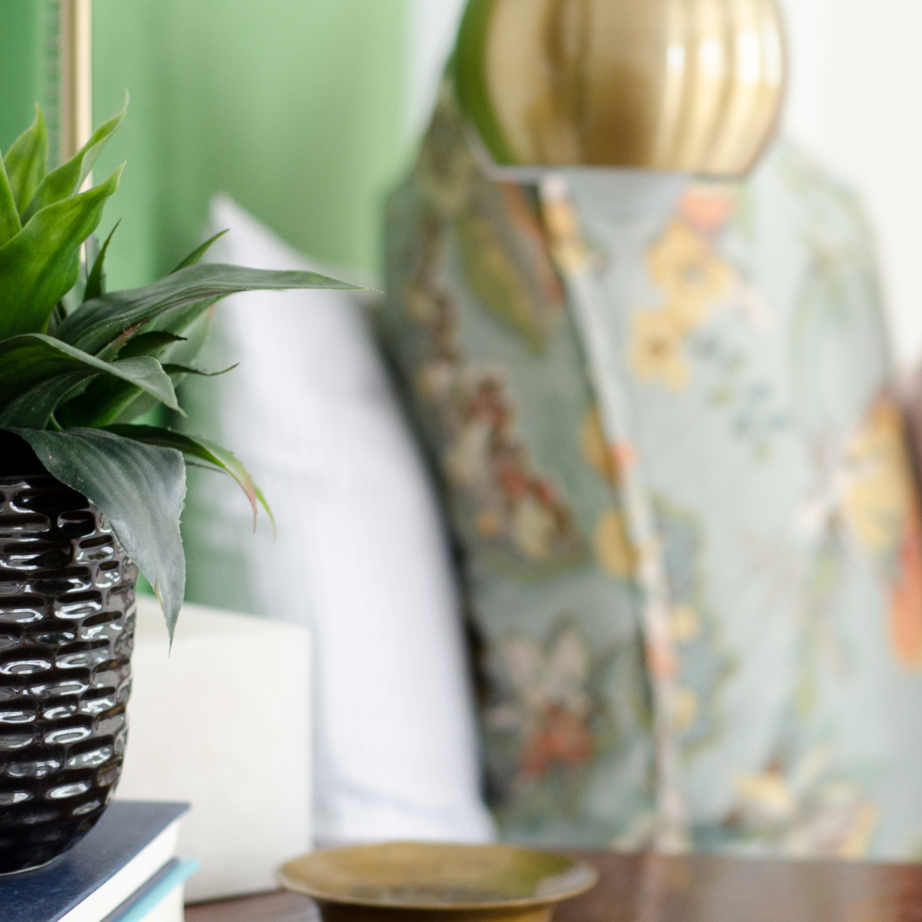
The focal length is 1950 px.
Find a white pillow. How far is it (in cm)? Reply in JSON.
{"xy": [342, 553], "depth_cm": 108.8}
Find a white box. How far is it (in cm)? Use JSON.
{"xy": [224, 741], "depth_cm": 81.7}
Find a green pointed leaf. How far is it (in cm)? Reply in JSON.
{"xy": [172, 297], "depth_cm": 64.3}
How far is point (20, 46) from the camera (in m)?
0.89
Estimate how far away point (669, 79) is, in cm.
80.1
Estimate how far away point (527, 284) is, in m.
1.13
